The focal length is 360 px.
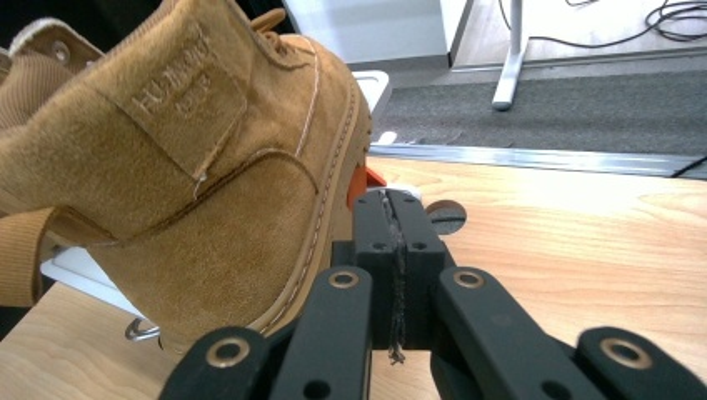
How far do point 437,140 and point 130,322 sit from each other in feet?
3.905

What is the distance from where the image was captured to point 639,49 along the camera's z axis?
4.519 ft

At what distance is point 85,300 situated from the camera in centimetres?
51.2

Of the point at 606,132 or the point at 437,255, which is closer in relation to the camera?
the point at 437,255

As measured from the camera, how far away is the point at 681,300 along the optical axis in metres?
0.290

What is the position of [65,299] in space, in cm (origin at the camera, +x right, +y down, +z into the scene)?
(-42.0, 14.6, 52.7)

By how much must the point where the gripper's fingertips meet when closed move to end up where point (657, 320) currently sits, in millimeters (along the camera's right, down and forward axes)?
(234, 90, 174)

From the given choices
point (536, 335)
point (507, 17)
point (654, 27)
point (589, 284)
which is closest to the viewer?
point (536, 335)

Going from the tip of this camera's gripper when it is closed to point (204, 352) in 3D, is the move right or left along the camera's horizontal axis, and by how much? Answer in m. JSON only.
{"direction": "left", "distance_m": 0.031}

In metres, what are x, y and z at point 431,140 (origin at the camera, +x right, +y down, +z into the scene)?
(0.306, -0.228, 1.415)

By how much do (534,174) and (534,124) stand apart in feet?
3.372

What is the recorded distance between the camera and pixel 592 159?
3.715ft

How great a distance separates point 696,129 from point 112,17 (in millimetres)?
1885

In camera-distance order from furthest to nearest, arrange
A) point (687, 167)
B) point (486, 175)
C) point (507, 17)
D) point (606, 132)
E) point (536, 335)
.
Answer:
point (507, 17), point (606, 132), point (687, 167), point (486, 175), point (536, 335)

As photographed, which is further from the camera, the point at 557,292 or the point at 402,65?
the point at 402,65

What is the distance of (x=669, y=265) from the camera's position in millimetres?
308

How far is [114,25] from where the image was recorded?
1210mm

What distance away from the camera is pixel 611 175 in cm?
37.9

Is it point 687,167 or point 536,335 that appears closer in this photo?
point 536,335

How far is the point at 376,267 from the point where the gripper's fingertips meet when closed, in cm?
3.4

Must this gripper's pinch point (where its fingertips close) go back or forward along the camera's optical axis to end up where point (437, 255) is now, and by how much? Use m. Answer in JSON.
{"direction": "back", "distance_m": 0.033}

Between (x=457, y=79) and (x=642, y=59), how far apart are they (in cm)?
67.0

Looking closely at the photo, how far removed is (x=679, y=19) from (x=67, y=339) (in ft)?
6.864

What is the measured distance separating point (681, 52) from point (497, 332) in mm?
1786

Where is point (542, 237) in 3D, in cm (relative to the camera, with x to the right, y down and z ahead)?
(18.9, 3.8, 36.0)

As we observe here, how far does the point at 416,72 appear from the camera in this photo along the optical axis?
5.698ft

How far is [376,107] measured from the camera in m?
0.301
